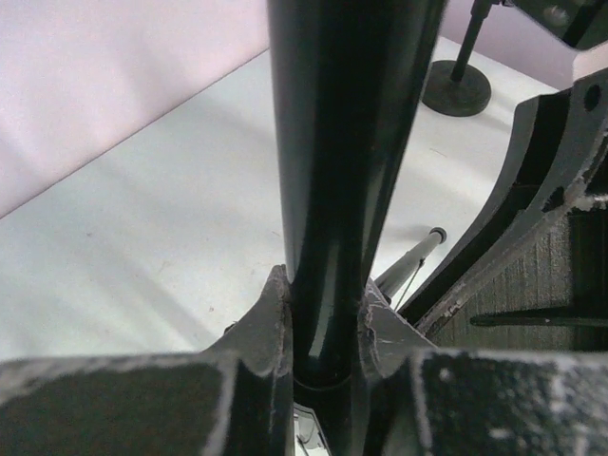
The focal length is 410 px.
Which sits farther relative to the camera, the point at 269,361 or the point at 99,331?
the point at 99,331

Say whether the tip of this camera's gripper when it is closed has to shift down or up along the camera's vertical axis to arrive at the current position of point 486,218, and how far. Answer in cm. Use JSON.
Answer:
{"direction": "up", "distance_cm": 2.2}

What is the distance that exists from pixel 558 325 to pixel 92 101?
491 millimetres

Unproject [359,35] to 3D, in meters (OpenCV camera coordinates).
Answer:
(0.006, -0.020, 0.042)

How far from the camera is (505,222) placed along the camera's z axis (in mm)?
148

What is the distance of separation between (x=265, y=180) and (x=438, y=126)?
248 mm

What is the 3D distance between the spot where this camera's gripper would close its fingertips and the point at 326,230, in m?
0.08

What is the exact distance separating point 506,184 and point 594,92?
4.5 centimetres

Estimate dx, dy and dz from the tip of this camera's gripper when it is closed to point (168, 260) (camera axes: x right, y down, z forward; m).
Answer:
(-0.148, 0.015, 0.279)

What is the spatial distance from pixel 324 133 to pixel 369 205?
1.6 cm

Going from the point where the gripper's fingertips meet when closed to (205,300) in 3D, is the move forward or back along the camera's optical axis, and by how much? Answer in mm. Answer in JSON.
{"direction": "forward", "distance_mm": 256}

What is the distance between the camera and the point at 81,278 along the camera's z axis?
1.366 feet

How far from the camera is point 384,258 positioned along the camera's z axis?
1.408 ft

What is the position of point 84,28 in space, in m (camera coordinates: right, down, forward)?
(-0.215, -0.197, 0.418)

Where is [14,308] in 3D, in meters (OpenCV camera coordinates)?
(-0.268, 0.075, 0.400)

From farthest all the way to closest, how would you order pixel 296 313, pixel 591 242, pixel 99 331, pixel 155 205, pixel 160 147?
1. pixel 160 147
2. pixel 155 205
3. pixel 99 331
4. pixel 591 242
5. pixel 296 313

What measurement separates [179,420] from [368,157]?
38mm

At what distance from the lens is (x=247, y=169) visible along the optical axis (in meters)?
0.50

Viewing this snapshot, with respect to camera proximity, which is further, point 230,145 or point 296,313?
point 230,145

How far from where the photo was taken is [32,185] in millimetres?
464

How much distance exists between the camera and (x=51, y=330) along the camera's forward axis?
1.274 feet

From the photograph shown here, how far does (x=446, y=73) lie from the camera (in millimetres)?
582

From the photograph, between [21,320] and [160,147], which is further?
[160,147]

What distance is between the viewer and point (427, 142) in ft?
1.73

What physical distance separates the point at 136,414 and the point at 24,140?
0.49m

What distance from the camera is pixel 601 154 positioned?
0.11m

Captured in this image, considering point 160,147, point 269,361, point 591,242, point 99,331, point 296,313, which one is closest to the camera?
point 269,361
